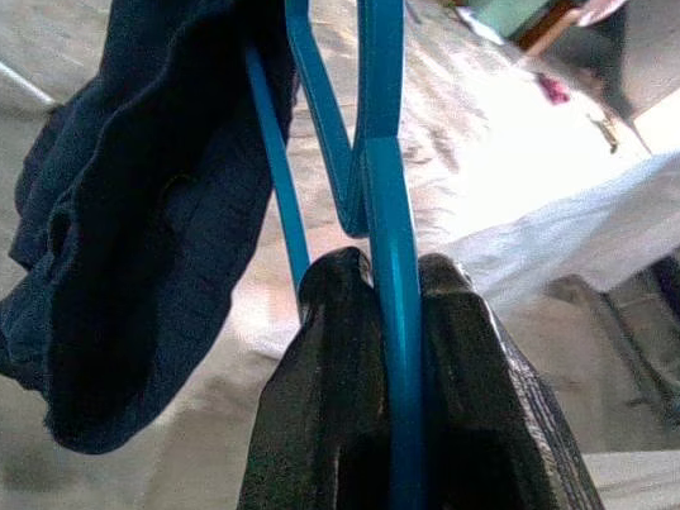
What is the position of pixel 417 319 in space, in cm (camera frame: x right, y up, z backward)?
(1.1, -0.9, -7.1)

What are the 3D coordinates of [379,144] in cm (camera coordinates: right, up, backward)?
(0.6, 1.8, -8.5)

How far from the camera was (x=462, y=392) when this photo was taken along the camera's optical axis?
0.060 m

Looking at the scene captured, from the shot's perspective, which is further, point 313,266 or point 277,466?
point 313,266

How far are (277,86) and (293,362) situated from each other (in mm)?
108

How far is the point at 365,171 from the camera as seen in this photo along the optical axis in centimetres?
8.5

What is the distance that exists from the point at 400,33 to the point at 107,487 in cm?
79.3

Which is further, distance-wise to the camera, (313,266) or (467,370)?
(313,266)

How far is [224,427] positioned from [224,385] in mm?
67

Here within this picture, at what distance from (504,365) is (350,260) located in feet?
0.095

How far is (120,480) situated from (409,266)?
0.782 meters

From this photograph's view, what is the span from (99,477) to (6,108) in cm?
63.0

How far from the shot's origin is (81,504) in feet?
2.227

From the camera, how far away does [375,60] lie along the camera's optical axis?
0.079 meters

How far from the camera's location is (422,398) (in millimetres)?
67

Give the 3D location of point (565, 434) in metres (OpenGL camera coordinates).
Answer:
(0.026, -0.021, -0.059)

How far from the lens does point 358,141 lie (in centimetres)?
9.0

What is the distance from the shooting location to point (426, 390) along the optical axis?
6.7 cm

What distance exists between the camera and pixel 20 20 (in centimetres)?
97.0

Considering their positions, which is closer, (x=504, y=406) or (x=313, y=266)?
(x=504, y=406)

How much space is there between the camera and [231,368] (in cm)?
86.7
